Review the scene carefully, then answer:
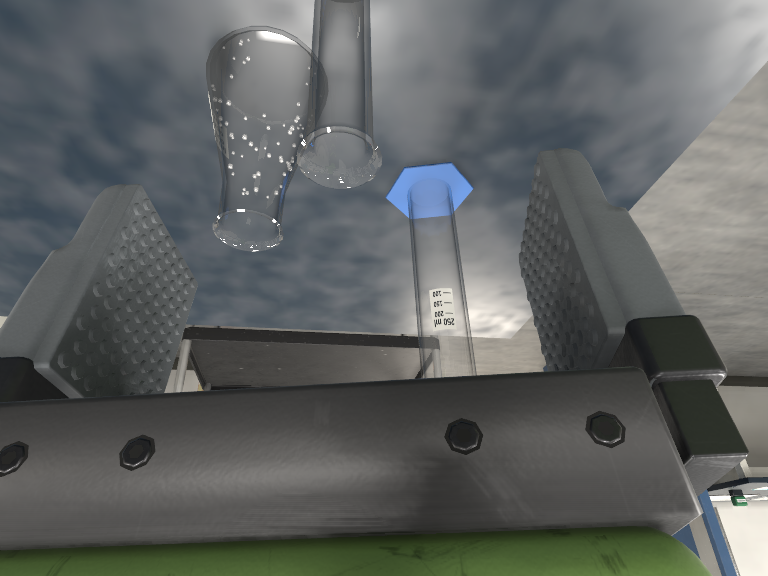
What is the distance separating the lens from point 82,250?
0.102m

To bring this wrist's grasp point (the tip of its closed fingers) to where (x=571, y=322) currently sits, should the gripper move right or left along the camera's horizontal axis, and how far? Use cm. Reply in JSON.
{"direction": "right", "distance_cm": 4.7}

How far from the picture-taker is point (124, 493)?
61mm

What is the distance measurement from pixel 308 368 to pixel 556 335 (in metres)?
1.586

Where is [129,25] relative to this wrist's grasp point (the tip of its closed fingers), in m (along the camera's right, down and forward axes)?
(-0.156, -0.155, 0.187)

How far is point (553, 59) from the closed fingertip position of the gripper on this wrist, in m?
0.294

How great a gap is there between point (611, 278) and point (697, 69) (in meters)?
0.371

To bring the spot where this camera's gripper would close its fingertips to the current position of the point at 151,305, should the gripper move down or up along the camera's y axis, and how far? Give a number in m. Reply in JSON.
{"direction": "down", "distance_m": 0.021}

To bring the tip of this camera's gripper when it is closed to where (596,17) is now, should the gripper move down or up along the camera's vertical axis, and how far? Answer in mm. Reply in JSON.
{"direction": "up", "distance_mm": 163}

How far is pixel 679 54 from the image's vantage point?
348 mm

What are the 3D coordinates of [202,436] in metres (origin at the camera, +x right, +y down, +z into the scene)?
(-0.024, 0.020, 0.065)

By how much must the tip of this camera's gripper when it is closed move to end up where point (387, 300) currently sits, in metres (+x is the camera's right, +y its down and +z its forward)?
(0.015, 0.033, 0.514)

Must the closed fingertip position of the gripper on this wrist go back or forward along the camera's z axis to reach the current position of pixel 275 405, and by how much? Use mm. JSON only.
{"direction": "back", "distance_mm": 62}

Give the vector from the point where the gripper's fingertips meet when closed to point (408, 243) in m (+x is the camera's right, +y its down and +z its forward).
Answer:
(0.037, -0.032, 0.405)

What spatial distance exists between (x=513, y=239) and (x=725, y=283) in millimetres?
2240

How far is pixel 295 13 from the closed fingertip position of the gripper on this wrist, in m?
0.249

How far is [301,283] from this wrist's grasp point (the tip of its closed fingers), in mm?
479

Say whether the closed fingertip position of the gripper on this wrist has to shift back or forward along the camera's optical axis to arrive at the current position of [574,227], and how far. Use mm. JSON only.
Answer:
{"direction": "back", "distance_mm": 35}

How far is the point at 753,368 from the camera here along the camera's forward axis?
3250 mm

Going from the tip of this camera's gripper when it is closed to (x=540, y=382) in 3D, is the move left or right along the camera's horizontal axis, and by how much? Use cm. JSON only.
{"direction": "right", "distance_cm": 3.1}
